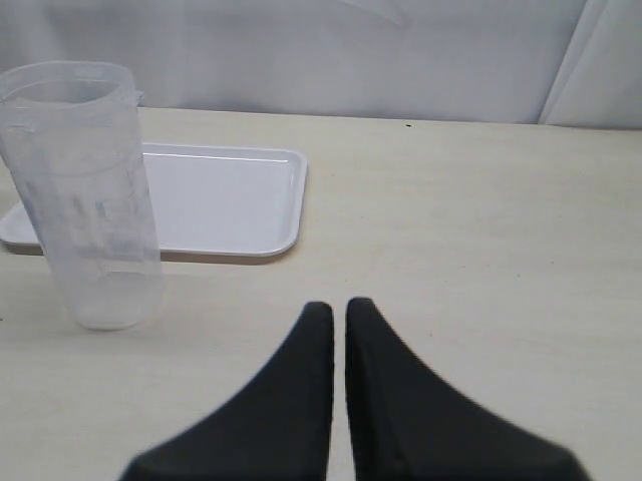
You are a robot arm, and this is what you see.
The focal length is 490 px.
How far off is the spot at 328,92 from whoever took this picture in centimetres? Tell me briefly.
Depth: 69.7 centimetres.

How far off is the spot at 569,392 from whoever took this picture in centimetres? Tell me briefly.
Depth: 34.1 centimetres.

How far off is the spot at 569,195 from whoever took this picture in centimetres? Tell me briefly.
Depth: 55.7 centimetres.

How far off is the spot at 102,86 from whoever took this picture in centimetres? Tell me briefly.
Depth: 32.2 centimetres.

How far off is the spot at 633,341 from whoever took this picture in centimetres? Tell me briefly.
Depth: 38.2 centimetres.

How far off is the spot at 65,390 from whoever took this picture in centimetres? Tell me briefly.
Depth: 32.9 centimetres.

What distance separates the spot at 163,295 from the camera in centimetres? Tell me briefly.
It's 40.2 centimetres away.

